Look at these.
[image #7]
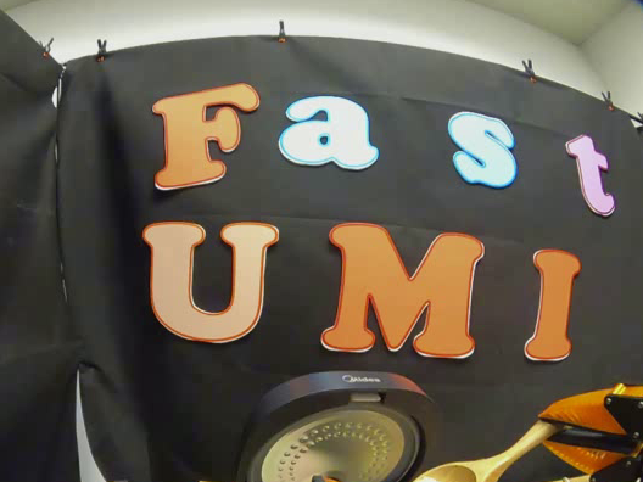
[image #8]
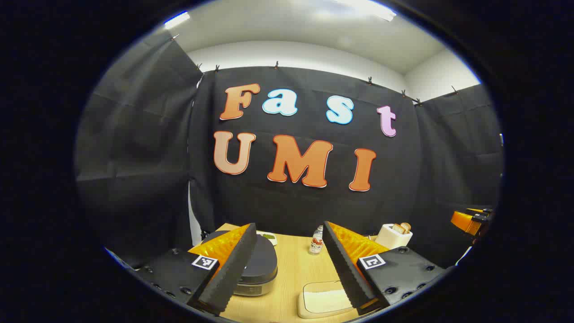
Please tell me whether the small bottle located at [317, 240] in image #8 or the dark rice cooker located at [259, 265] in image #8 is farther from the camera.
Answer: small bottle
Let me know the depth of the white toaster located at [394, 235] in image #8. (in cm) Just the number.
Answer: 48.6
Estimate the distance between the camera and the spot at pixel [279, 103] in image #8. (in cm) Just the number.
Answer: 87.4
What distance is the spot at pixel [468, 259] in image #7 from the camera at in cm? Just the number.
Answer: 87.0
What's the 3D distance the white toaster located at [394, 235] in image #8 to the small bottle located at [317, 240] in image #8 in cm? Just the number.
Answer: 41.5
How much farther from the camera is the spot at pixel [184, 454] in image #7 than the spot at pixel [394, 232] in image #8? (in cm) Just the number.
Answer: 30.9
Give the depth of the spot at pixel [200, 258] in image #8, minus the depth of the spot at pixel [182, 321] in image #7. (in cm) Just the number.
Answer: -76.7
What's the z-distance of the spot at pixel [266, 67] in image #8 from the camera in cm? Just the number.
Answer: 89.1
